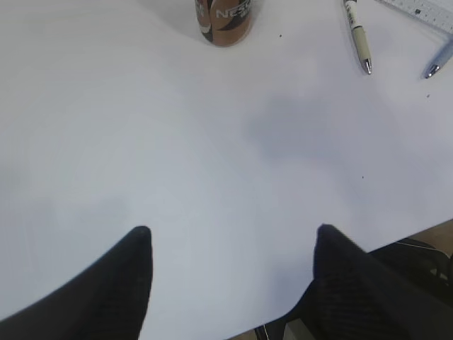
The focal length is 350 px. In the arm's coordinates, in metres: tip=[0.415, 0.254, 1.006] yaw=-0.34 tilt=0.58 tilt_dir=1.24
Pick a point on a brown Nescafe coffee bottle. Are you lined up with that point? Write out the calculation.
Brown Nescafe coffee bottle: pixel (224, 19)
Spot straight below the gripper: (232, 239)
Error right in the image ≈ -0.009 m
Error up in the image ≈ 0.207 m
Image right, in the arm's axes = (cos(yaw), sin(yaw)) = (cos(-0.34), sin(-0.34)) = (0.943, -0.333)
Image up, in the arm's axes = (-sin(yaw), cos(yaw)) = (0.333, 0.943)
Move = error right × image right + error up × image up = -0.009 × (0.943, -0.333) + 0.207 × (0.333, 0.943) = (0.060, 0.198) m
Goal = tip + move = (0.415, 0.254) + (0.060, 0.198) = (0.475, 0.452) m
Distance to move = √(0.060² + 0.198²) = 0.207 m
Lined up (within 0.02 m)? 0.207 ≥ 0.02, so no
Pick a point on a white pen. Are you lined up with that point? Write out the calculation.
White pen: pixel (357, 31)
Spot straight below the gripper: (232, 239)
Error right in the image ≈ 0.138 m
Error up in the image ≈ 0.225 m
Image right, in the arm's axes = (cos(yaw), sin(yaw)) = (cos(-0.34), sin(-0.34)) = (0.943, -0.333)
Image up, in the arm's axes = (-sin(yaw), cos(yaw)) = (0.333, 0.943)
Move = error right × image right + error up × image up = 0.138 × (0.943, -0.333) + 0.225 × (0.333, 0.943) = (0.205, 0.166) m
Goal = tip + move = (0.415, 0.254) + (0.205, 0.166) = (0.620, 0.420) m
Distance to move = √(0.205² + 0.166²) = 0.264 m
Lined up (within 0.02 m)? 0.264 ≥ 0.02, so no
